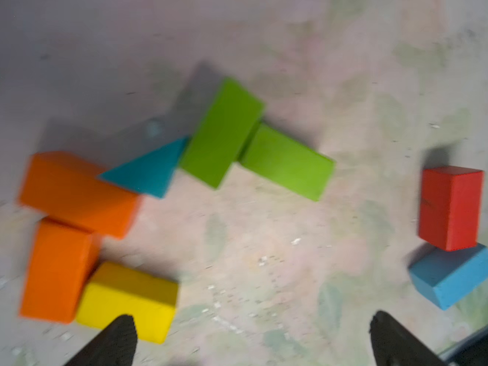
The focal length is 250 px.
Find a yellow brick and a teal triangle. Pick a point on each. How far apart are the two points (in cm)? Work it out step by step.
Yellow brick: pixel (120, 289), depth ≈ 15.9 cm
Teal triangle: pixel (145, 175), depth ≈ 14.6 cm
Difference in the image plane ≈ 7.2 cm
Depth difference = 15.9 - 14.6 = 1.3 cm
Distance = √(difference in the image plane² + depth difference²) = √(7.2² + 1.3²) = 7.3 cm
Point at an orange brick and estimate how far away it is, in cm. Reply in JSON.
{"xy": [63, 189], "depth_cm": 13.9}
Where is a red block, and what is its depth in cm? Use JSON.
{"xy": [450, 197], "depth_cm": 19.1}
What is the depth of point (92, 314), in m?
0.156
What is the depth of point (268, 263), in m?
0.203
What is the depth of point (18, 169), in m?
0.158
